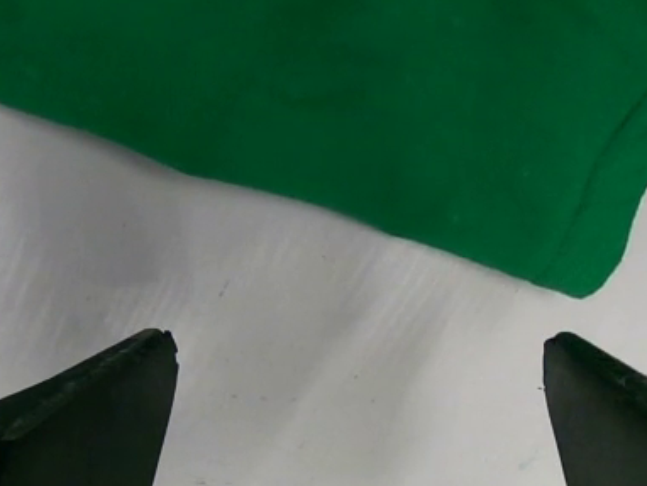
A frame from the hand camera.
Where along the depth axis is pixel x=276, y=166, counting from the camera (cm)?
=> 15.9
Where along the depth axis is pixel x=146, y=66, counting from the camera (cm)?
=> 14.2
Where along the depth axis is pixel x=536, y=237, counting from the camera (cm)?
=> 18.8
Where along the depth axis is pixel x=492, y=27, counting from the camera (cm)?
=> 16.2
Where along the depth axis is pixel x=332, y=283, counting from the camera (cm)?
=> 18.3
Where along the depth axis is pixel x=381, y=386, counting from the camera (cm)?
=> 20.3
